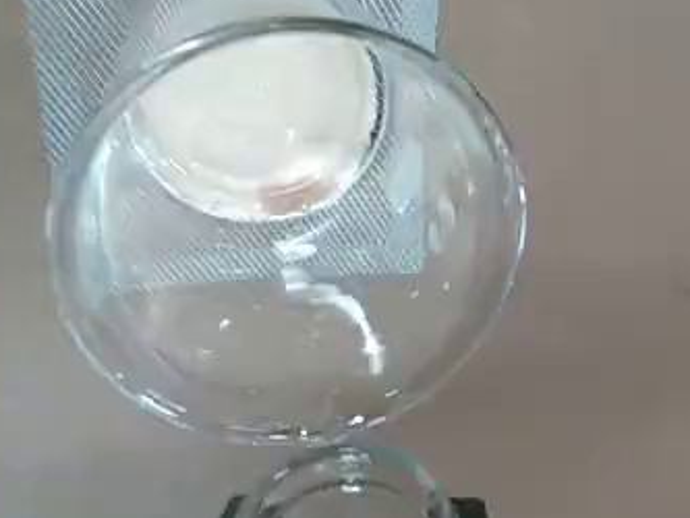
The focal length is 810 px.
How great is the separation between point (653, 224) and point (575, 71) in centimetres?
11.3

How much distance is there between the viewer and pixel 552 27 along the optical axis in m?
0.400

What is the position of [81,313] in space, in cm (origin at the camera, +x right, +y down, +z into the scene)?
(-5.0, 1.0, 15.8)

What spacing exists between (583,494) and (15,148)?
42.8cm

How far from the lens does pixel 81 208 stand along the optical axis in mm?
149

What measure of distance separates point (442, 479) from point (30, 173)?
12.48 inches

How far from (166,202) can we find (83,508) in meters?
0.296

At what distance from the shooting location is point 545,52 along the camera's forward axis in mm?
406

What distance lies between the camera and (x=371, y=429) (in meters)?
0.501

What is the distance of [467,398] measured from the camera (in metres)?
0.503

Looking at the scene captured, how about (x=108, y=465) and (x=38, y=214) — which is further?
(x=108, y=465)

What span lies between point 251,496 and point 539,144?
32.8cm

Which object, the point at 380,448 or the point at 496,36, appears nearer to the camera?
the point at 380,448

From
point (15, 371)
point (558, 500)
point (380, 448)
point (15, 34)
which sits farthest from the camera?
point (558, 500)

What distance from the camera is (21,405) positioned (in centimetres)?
45.4

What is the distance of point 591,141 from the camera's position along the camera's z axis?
43.3cm

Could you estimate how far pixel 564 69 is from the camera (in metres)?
0.411

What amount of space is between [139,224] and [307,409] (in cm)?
11.2

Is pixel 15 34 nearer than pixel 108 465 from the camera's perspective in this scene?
Yes

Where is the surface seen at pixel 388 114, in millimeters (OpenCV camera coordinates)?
(15, -48, 269)

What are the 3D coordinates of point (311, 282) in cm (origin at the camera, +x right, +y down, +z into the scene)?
(-1.2, 0.9, 30.4)

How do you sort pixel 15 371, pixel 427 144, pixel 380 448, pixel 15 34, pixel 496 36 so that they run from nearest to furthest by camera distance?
pixel 380 448
pixel 427 144
pixel 15 34
pixel 496 36
pixel 15 371

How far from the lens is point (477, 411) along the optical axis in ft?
1.670
